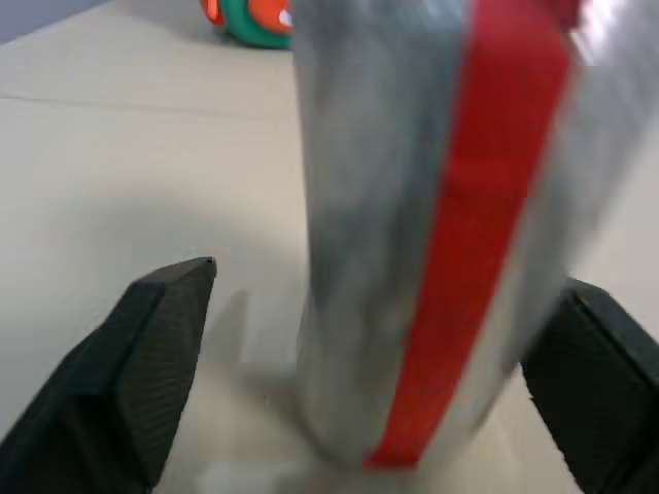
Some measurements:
Between point <585, 351> and point <229, 345>, the nearer to the camera turns out to be point <585, 351>.
Point <120, 459> has a depth from the camera of 6.2 cm.
Measured in 3D, the distance from point <585, 351> to point <370, 403> is 3.6 cm.
Going straight from point <432, 344> to point <609, 324> covers 3.1 cm.
